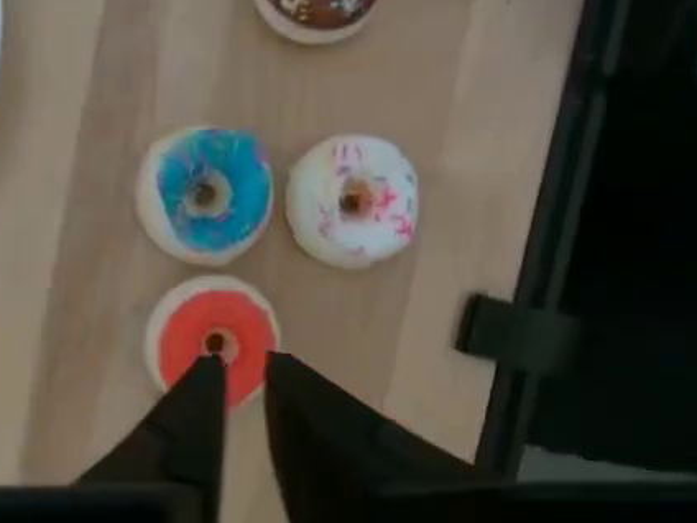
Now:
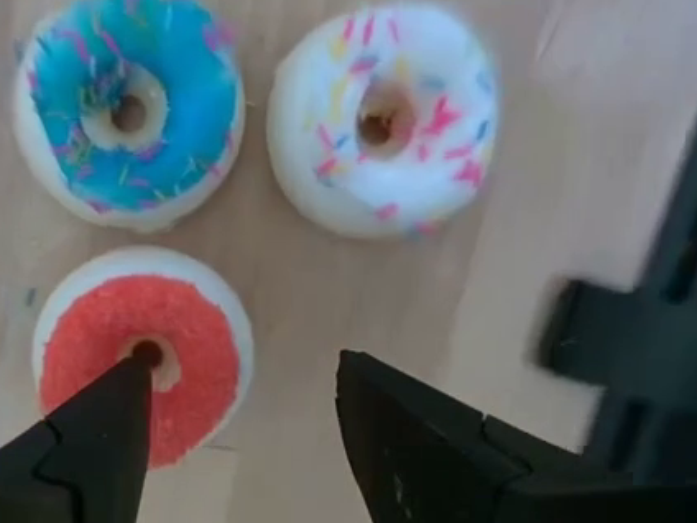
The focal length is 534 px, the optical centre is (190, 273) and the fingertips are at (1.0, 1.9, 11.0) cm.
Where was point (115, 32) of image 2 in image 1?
[205, 151]
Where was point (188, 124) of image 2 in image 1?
[244, 201]
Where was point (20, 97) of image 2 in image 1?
[147, 186]
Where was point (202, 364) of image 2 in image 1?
[252, 344]
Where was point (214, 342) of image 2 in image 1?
[259, 331]
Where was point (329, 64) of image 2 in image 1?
[323, 169]
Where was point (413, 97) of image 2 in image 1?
[370, 187]
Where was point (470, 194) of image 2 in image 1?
[407, 241]
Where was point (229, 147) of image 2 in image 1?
[266, 215]
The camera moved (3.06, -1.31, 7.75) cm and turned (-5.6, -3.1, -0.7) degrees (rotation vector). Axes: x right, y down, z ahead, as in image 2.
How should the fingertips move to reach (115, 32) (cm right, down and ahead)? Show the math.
Same point in image 1: (205, 151)
Lens distortion: small
Without the rotation = (205, 151) rotated by (5.6, 3.1, 0.7) degrees = (237, 95)
Parallax in x = 237 − 115 = 122 px
Pixels from centre = 237 − 190 = 47 px
Depth = (focal length × move right − pixels from centre × move ahead) ÷ parallax = (534 × 3.06 − 47 × 7.75) ÷ 122 = (1634.04 − 364.25) ÷ 122 = 1269.79 ÷ 122 = 10.4 cm
Right of the camera = (x − centre x) × depth ÷ focal length = (115 − 190) × 10.4 ÷ 534 = -1.5 cm
Down from the camera = (y − centre y) × depth ÷ focal length = (32 − 273) × 10.4 ÷ 534 = -4.7 cm
From the fingertips = (right, down, depth) − fingertips = (-1.5, -4.7, 10.4) − (1.0, 1.9, 11.0) = (-2.5, -6.6, -0.6) cm
Between the fingers? no
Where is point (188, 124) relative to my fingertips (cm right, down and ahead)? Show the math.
Same point in image 1: (244, 201)
Lens distortion: small
Without the rotation = (244, 201) rotated by (5.6, 3.1, 0.7) degrees = (276, 147)
Parallax in x = 276 − 188 = 88 px
Pixels from centre = 276 − 190 = 86 px
Depth = (focal length × move right − pixels from centre × move ahead) ÷ parallax = (534 × 3.06 − 86 × 7.75) ÷ 88 = (1634.04 − 666.5) ÷ 88 = 967.54 ÷ 88 = 11.0 cm
Right of the camera = (x − centre x) × depth ÷ focal length = (188 − 190) × 11.0 ÷ 534 = 0.0 cm
Down from the camera = (y − centre y) × depth ÷ focal length = (124 − 273) × 11.0 ÷ 534 = -3.1 cm
From the fingertips = (right, down, depth) − fingertips = (0.0, -3.1, 11.0) − (1.0, 1.9, 11.0) = (-1.0, -5.0, 0.0) cm
Between the fingers? no
